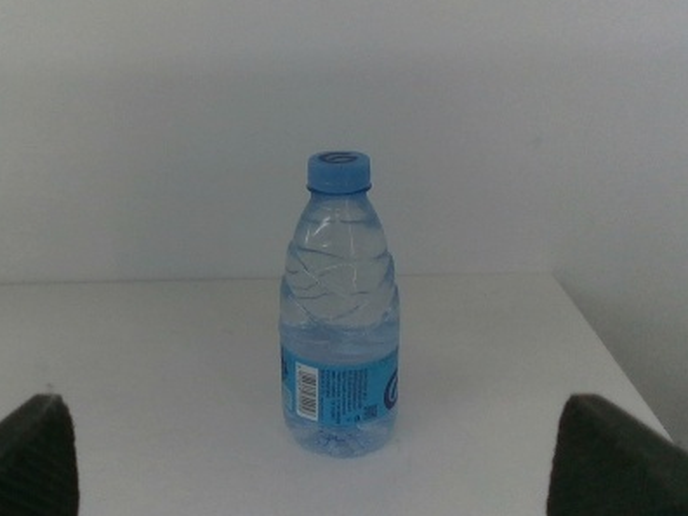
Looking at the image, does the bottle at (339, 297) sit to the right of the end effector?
yes
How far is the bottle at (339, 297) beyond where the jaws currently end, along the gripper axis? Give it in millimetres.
It's 261 mm.
